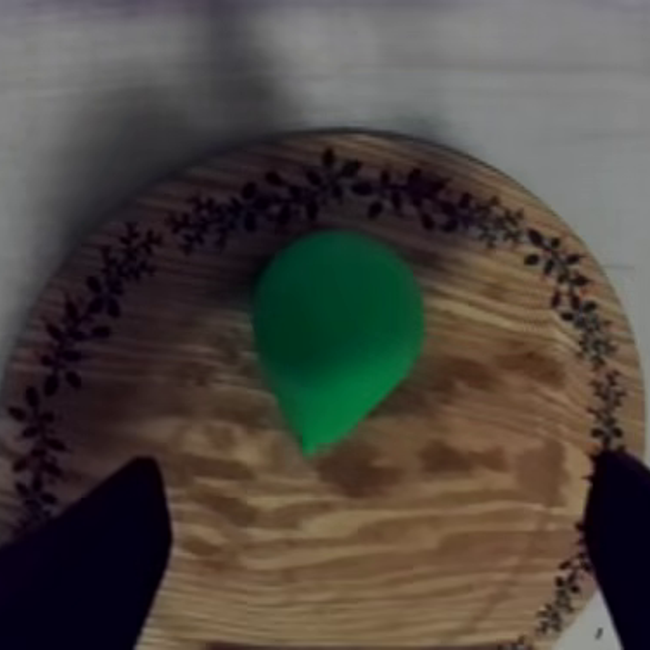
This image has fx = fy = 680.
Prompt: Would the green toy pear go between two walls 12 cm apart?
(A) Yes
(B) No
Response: (A) Yes

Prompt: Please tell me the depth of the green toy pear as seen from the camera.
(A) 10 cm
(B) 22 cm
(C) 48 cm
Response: (B) 22 cm

